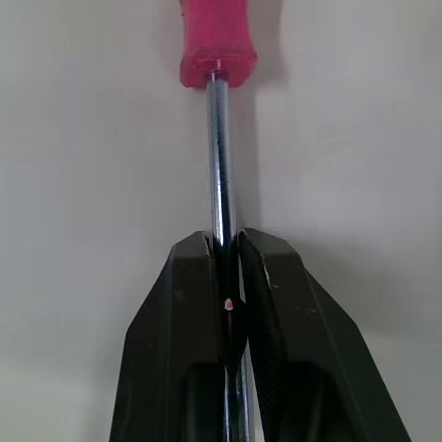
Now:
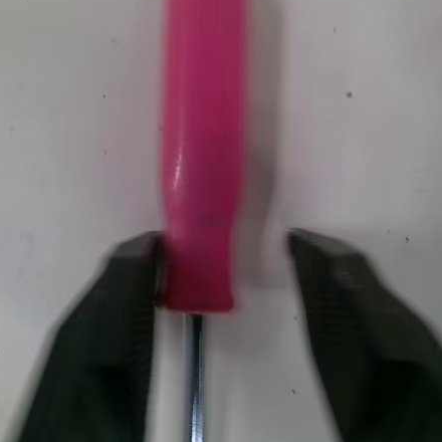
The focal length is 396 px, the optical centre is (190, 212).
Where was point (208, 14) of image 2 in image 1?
out of view
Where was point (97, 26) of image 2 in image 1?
out of view
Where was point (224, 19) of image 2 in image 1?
out of view
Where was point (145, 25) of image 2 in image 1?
out of view
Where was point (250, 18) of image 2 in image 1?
out of view
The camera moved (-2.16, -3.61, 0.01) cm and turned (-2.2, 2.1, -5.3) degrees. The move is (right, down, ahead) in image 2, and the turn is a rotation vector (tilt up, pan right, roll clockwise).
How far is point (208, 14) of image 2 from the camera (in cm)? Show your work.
Match in image 1: out of view, so can't triangulate
Estimated depth ≈ 9.5 cm
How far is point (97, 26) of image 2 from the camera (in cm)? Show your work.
Match in image 1: out of view, so can't triangulate
Estimated depth ≈ 9.9 cm
